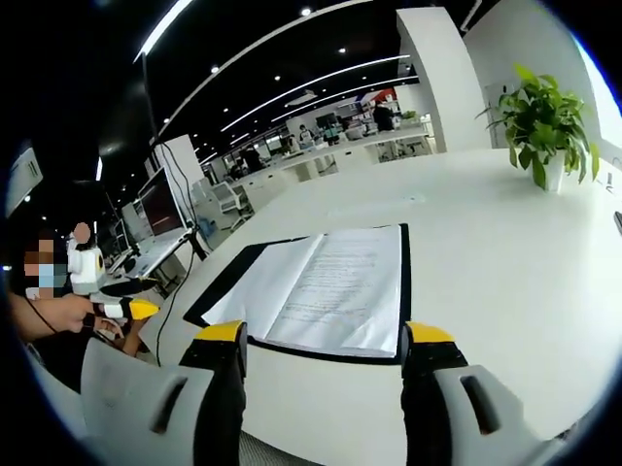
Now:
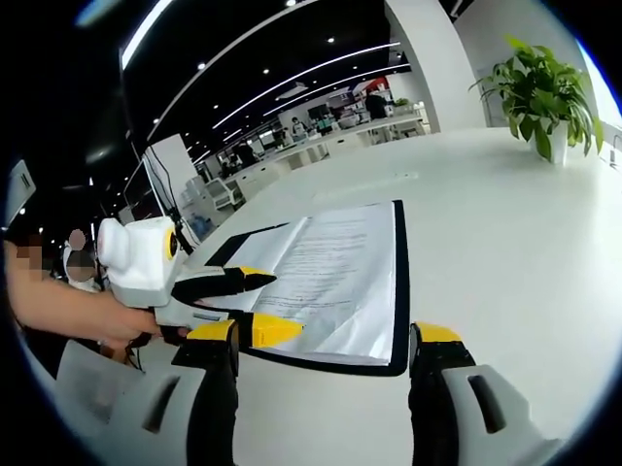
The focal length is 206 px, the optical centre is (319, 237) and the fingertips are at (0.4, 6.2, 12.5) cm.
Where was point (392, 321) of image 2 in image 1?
[397, 324]
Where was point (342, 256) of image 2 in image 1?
[357, 272]
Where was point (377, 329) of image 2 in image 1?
[387, 330]
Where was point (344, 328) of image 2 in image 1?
[362, 330]
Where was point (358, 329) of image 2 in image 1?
[373, 330]
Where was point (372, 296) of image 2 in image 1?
[383, 305]
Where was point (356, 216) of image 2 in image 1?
[367, 237]
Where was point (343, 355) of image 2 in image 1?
[362, 349]
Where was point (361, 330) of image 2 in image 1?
[375, 331]
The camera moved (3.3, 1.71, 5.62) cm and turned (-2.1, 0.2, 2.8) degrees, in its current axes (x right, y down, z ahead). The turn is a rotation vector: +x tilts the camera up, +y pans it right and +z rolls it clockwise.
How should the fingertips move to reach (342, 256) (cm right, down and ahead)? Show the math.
In image 1: (357, 272)
Lens distortion: small
Corrected for the turn = (357, 272) rotated by (2.1, -0.2, -2.8) degrees = (358, 262)
Disparity in x = 358 - 342 = 16 px
Pixels from centre = 358 - 319 = 39 px
Depth = (focal length * move right - pixels from centre * move ahead) / disparity = (206 * 3.3 - 39 * 5.62) / 16 = (679.8 - 219.18) / 16 = 460.62 / 16 = 28.8 cm
Right of the camera = (x - centre x) * depth / focal length = (342 - 319) * 28.8 / 206 = 3.2 cm
Down from the camera = (y - centre y) * depth / focal length = (256 - 237) * 28.8 / 206 = 2.7 cm
From the fingertips = (right, down, depth) - fingertips = (3.2, 2.7, 28.8) - (0.4, 6.2, 12.5) = (2.8, -3.5, 16.3) cm
Between the fingers? no
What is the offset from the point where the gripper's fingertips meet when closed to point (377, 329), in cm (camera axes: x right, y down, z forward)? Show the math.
In image 1: (387, 330)
Lens distortion: too large to triangulate
Estimated depth ≈ 16.5 cm
Right of the camera ≈ 5.2 cm
Down from the camera ≈ 8.2 cm
From the fingertips = (right, down, depth) - fingertips = (5.2, 8.2, 16.5) - (0.4, 6.2, 12.5) = (4.8, 2.0, 4.0) cm
Between the fingers? no
